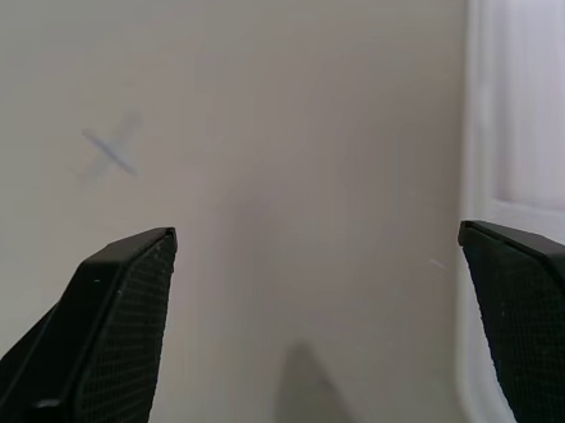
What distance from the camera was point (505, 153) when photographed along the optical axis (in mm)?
160

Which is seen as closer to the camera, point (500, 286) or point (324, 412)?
point (500, 286)

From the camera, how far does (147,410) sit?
8.3cm

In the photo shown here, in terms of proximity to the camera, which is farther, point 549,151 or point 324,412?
point 549,151

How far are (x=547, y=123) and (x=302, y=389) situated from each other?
0.120 meters

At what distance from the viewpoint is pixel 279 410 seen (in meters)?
0.117

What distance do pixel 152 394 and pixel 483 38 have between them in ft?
0.551

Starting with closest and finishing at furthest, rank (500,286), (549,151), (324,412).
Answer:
(500,286)
(324,412)
(549,151)

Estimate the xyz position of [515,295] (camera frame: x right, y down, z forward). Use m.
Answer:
(0.037, 0.013, 0.081)

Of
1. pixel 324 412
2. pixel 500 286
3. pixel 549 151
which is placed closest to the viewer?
pixel 500 286

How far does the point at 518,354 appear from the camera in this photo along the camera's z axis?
0.261 ft

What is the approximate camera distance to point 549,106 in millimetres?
171

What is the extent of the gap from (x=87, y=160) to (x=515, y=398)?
0.131 metres

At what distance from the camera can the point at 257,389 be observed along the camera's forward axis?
0.385 feet

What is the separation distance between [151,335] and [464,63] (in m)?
0.147

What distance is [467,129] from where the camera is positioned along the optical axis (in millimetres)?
162

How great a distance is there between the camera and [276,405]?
0.117 m

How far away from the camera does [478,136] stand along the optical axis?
0.530 feet

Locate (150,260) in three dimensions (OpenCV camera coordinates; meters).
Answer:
(-0.022, 0.008, 0.085)

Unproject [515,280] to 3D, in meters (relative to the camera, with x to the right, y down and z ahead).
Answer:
(0.037, 0.011, 0.081)

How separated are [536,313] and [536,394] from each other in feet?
0.038

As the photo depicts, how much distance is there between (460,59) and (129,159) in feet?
0.392
